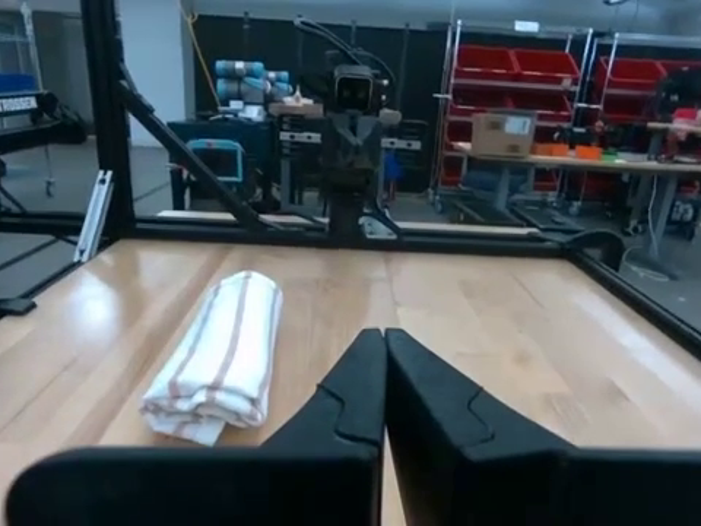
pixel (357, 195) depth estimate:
73.1 centimetres
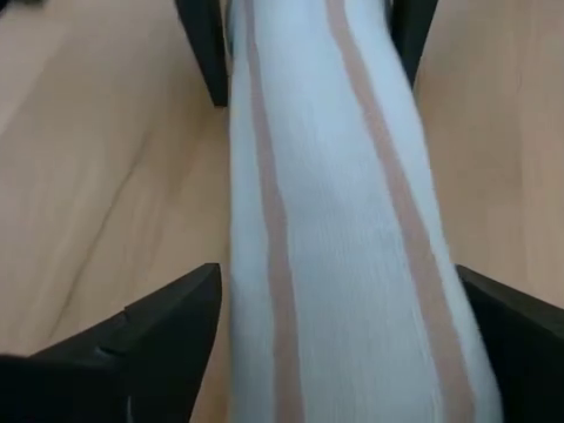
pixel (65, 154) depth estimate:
17.8 centimetres
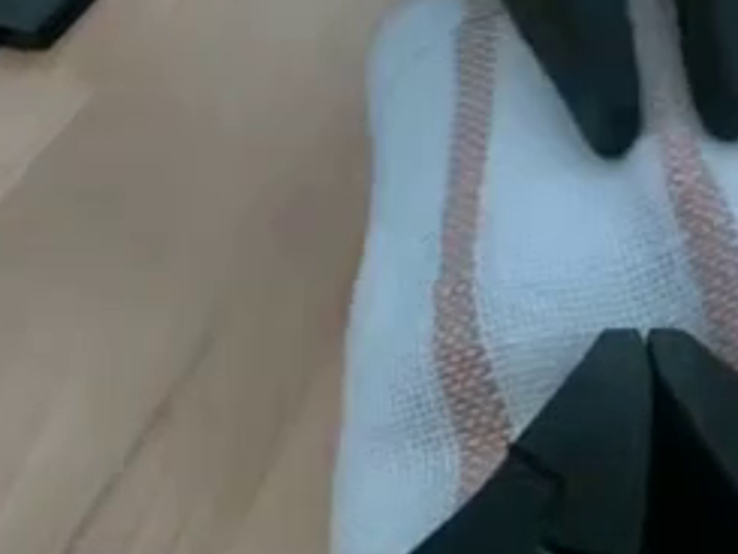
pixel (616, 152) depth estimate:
11.5 centimetres
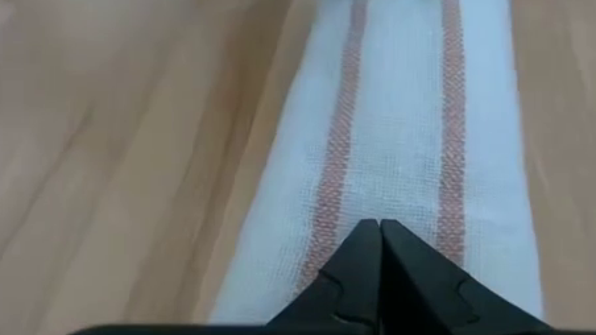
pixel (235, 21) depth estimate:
21.3 centimetres
